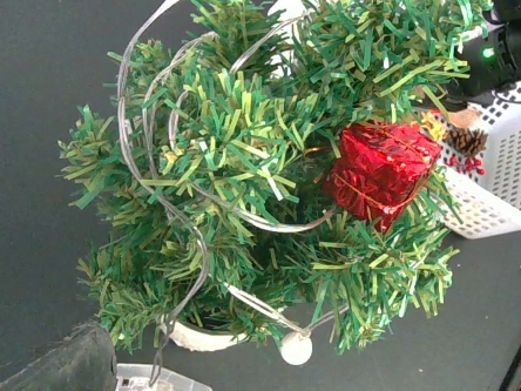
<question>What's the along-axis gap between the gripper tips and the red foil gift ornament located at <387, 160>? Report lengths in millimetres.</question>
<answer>Counting only the direction the gripper points, the red foil gift ornament located at <387, 160> is ahead of the jaw tips by 88 millimetres.</answer>
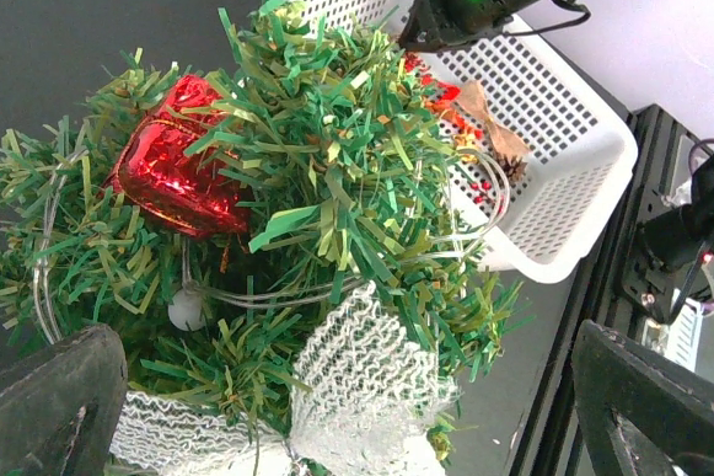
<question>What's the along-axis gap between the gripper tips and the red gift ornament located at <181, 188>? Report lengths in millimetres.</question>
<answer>Counting only the direction the gripper points, the red gift ornament located at <181, 188> is ahead of the jaw tips by 38 millimetres.</answer>
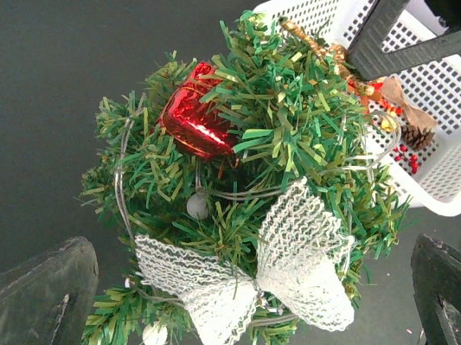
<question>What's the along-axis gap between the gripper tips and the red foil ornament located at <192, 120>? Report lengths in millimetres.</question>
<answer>Counting only the direction the gripper points, the red foil ornament located at <192, 120> is ahead of the jaw tips by 67 millimetres.</answer>
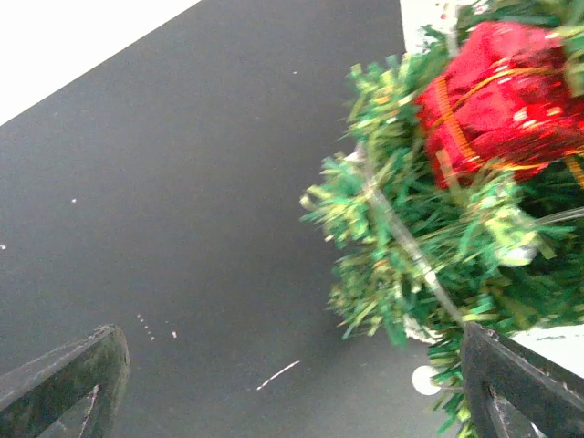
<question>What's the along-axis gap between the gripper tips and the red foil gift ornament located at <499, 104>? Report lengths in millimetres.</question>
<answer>Counting only the direction the gripper points, the red foil gift ornament located at <499, 104> is ahead of the jaw tips by 27 millimetres.</answer>
